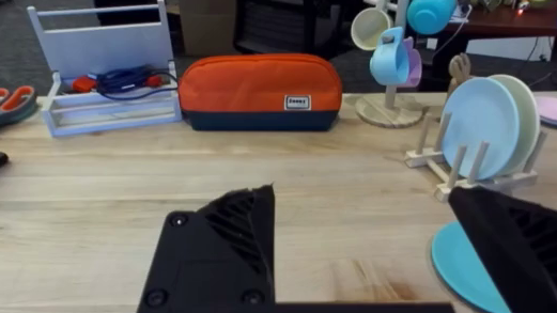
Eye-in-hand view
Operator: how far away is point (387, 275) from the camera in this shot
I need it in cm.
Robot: Around 35.6 centimetres.
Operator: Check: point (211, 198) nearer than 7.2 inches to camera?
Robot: No.
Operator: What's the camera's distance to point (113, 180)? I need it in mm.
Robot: Around 473 millimetres.
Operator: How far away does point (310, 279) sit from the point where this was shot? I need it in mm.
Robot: Around 353 millimetres.
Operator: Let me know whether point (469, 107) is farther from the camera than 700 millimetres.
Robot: No.
